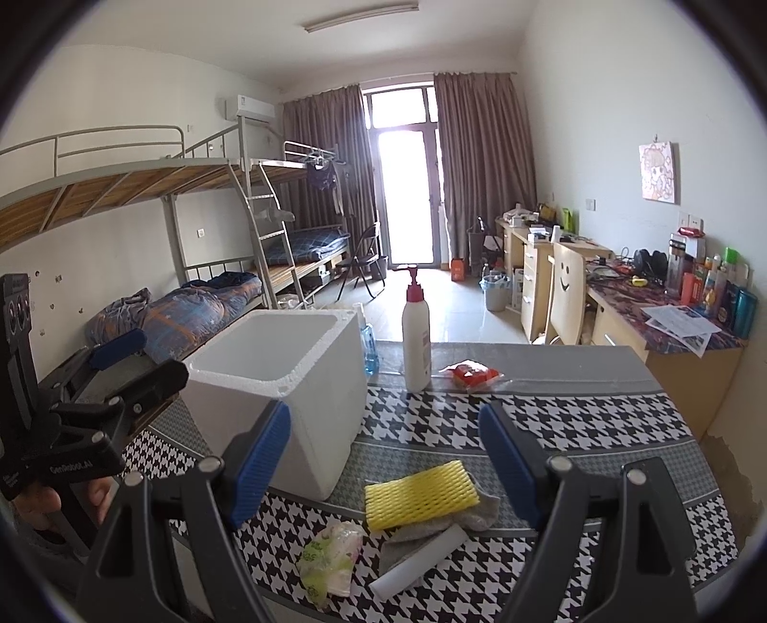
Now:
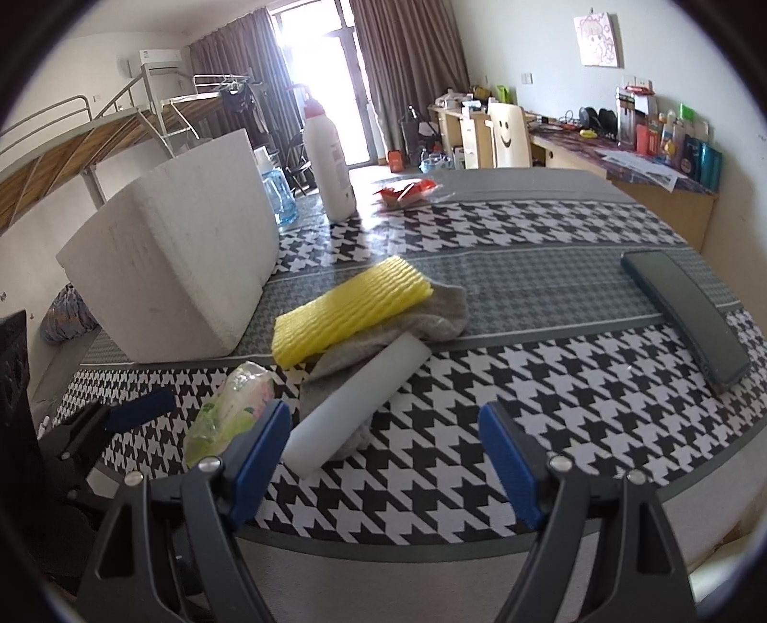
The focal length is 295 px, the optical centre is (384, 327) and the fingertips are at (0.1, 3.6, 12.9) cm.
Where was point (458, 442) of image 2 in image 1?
[471, 591]
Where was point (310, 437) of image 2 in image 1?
[389, 584]
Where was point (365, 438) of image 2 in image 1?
[419, 582]
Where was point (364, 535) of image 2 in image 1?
out of view
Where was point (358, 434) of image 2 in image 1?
[416, 581]
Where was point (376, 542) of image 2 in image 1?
out of view
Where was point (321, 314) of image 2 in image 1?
[404, 501]
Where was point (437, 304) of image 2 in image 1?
[480, 506]
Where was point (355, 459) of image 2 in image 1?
[411, 592]
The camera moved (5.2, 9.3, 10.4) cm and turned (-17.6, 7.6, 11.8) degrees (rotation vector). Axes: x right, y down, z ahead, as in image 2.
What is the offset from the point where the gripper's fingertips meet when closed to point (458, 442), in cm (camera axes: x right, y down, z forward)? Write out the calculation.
Same point in image 1: (471, 591)
Lens distortion: too large to triangulate
Estimated depth ≈ 14.0 cm
Right of the camera ≈ 3.8 cm
Down from the camera ≈ 6.0 cm
Offset = (right, down, depth) − fingertips = (3.8, 6.0, 14.0) − (0.1, 3.6, 12.9) = (3.7, 2.4, 1.1) cm
If I closed now, would that point be between the fingertips? no
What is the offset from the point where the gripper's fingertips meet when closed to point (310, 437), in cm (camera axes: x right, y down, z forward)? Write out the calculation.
Same point in image 1: (389, 584)
Lens distortion: too large to triangulate
Estimated depth ≈ 12.9 cm
Right of the camera ≈ -3.5 cm
Down from the camera ≈ 5.2 cm
Offset = (right, down, depth) − fingertips = (-3.5, 5.2, 12.9) − (0.1, 3.6, 12.9) = (-3.6, 1.6, 0.0) cm
If I closed now, would that point be between the fingertips? maybe
